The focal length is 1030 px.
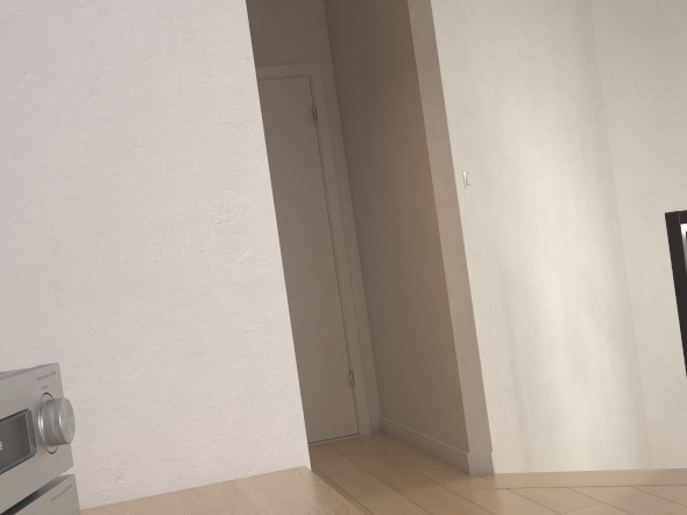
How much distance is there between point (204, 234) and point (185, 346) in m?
0.13

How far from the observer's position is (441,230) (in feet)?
14.5

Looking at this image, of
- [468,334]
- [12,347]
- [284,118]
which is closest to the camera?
[12,347]

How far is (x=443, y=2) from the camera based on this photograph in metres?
4.49

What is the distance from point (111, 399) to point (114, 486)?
0.31ft

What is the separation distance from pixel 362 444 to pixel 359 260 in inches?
41.2

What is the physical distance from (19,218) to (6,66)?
0.16m

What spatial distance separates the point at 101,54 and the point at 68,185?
0.49ft

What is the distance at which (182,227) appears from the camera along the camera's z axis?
1163 mm

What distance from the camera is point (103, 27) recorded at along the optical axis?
1153 millimetres

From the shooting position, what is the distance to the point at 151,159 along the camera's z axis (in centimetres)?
116

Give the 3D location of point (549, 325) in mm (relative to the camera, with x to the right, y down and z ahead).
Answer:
(1025, 340, 5085)

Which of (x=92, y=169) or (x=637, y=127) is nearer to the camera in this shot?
(x=92, y=169)

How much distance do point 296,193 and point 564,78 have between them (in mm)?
1638

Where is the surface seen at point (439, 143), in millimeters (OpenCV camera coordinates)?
(412, -486, 4407)

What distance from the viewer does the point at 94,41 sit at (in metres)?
1.15

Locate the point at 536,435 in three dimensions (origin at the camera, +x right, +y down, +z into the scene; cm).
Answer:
(90, 83, 479)

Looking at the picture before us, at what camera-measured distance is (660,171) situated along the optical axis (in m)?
6.36

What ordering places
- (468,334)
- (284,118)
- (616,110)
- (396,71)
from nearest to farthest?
(468,334) → (396,71) → (284,118) → (616,110)

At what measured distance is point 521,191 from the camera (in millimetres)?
4985

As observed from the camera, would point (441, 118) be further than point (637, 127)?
No

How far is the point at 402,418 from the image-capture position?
546 centimetres

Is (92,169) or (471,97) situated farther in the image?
(471,97)
